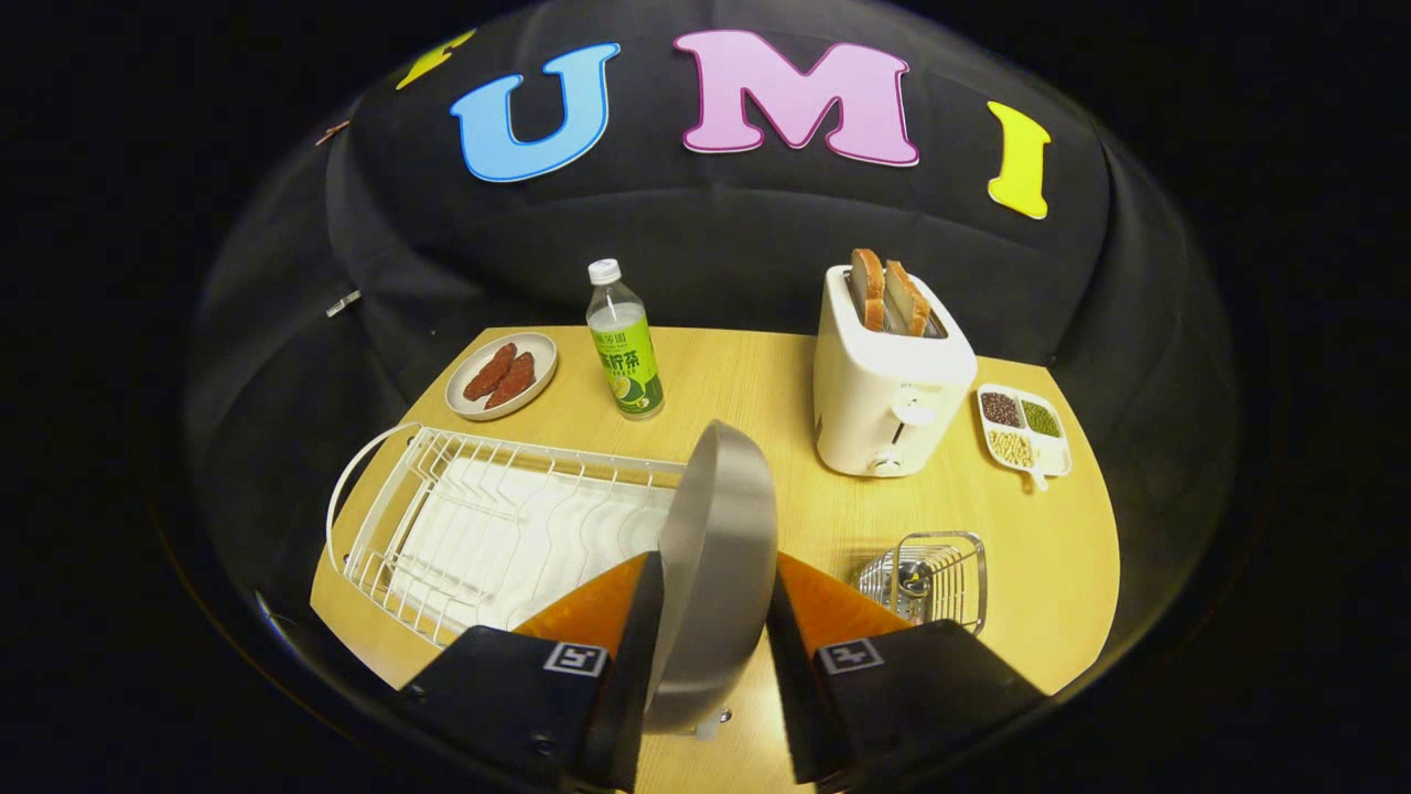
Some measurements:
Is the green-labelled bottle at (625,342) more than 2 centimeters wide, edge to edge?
Yep.
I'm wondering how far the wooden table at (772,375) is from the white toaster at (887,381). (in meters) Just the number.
0.24
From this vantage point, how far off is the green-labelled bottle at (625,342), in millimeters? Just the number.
336
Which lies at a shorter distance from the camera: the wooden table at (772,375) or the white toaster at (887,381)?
white toaster
